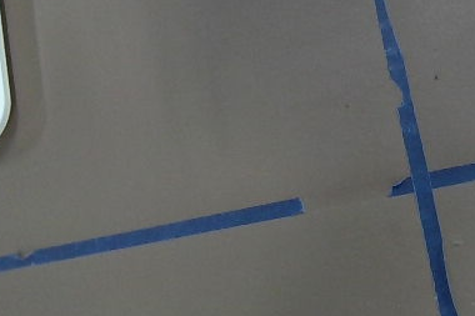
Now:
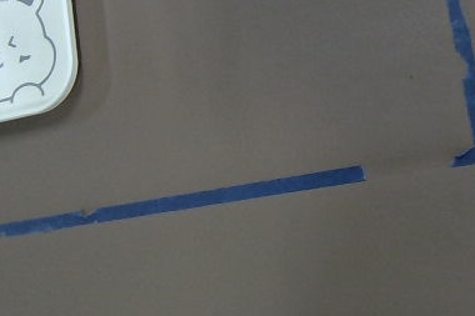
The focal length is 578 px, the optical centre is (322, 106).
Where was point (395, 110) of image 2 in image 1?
[332, 140]
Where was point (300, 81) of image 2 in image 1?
[237, 113]
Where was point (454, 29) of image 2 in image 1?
[388, 57]
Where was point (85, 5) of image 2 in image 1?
[18, 40]
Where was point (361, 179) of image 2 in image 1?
[300, 211]
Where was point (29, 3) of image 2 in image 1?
out of view
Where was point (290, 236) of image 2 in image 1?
[230, 272]
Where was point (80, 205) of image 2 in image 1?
[17, 246]
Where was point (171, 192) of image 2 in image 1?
[110, 231]
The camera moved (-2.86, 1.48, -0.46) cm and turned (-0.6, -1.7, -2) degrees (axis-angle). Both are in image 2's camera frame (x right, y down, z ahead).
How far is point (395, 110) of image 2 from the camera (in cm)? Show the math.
Same point in image 1: (332, 140)
Lens distortion: small
Corrected for the turn = (332, 140) rotated by (0.6, 1.7, 2) degrees = (348, 135)
Disparity in x = 348 − 395 = -47 px
Pixels from centre = 348 − 322 = 26 px
Depth = (focal length × move right − pixels from centre × move ahead) / disparity = (578 × (-2.86) − 26 × (-0.46)) / (-47) = (-1653.08 − (-11.96)) / (-47) = -1641.12 / (-47) = 34.9 cm
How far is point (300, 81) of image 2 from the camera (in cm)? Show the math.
Same point in image 1: (237, 113)
Lens distortion: small
Corrected for the turn = (237, 113) rotated by (0.6, 1.7, 2) degrees = (254, 104)
Disparity in x = 254 − 300 = -46 px
Pixels from centre = 254 − 322 = -68 px
Depth = (focal length × move right − pixels from centre × move ahead) / disparity = (578 × (-2.86) − (-68) × (-0.46)) / (-46) = (-1653.08 − 31.28) / (-46) = -1684.36 / (-46) = 36.6 cm
